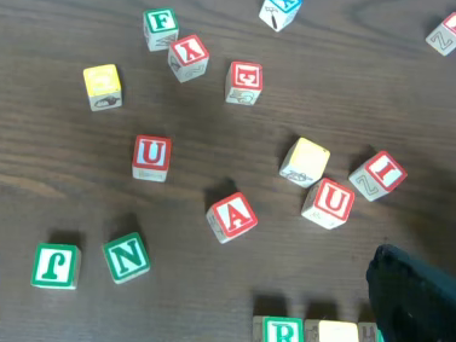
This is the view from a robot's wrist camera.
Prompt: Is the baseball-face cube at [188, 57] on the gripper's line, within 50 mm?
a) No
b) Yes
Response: b)

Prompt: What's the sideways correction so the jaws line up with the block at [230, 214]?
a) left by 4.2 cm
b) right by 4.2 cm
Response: b)

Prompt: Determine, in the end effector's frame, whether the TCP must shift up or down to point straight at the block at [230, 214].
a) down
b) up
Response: a)

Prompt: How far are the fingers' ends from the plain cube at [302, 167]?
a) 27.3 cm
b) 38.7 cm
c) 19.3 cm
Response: a)

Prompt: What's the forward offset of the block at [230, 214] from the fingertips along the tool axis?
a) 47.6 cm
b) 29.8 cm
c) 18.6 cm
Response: c)

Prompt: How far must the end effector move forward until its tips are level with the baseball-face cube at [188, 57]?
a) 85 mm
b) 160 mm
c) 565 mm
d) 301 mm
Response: d)

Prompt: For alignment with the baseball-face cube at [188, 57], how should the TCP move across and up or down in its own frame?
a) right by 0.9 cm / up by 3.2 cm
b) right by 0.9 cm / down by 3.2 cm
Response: b)

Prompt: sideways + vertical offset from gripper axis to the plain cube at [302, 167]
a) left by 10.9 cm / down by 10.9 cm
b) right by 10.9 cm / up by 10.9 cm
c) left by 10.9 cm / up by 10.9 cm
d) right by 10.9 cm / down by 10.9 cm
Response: d)

